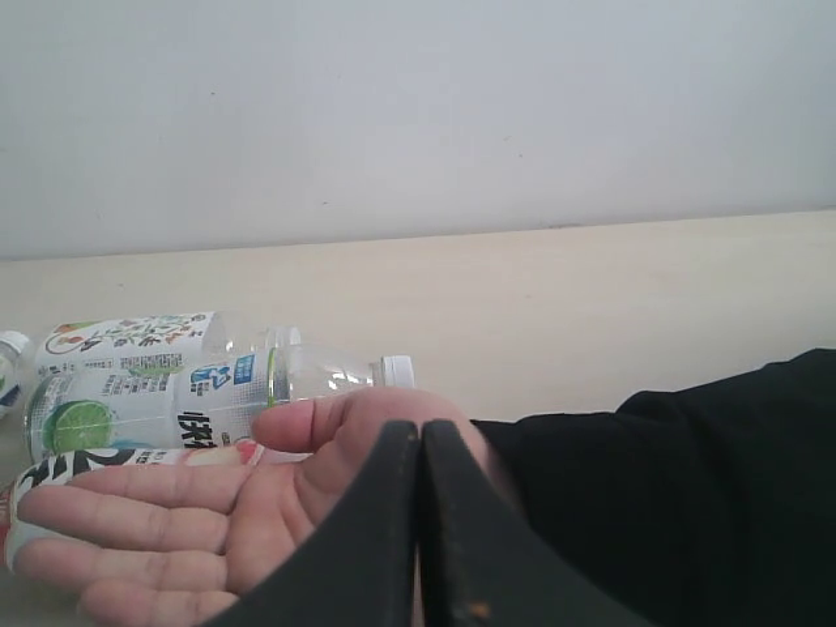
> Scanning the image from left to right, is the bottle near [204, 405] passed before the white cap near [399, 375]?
yes
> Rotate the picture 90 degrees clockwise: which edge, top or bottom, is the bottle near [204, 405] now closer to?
top
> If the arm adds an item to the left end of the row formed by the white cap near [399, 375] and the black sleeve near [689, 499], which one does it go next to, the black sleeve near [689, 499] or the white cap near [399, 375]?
the white cap
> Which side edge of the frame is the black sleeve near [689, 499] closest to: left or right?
right
